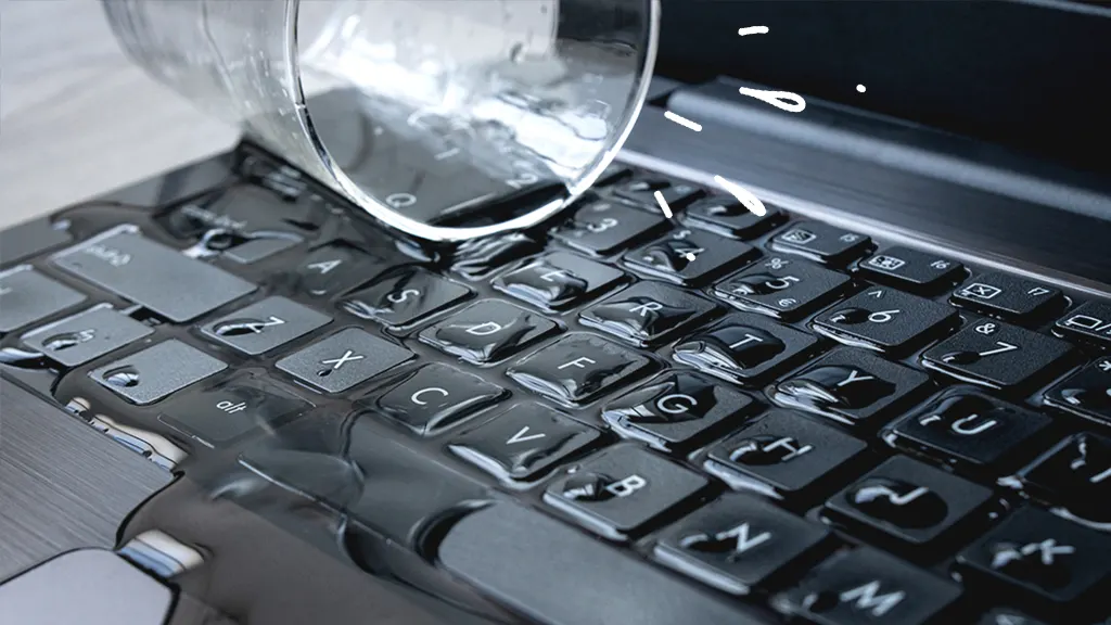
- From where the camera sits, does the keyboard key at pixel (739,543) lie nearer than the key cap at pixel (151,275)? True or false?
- true
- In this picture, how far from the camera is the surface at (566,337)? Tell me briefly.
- 267mm from the camera.
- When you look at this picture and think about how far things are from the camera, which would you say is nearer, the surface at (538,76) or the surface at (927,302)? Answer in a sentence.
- It looks like the surface at (927,302) is nearer.
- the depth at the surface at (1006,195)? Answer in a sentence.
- It's about 299mm away.
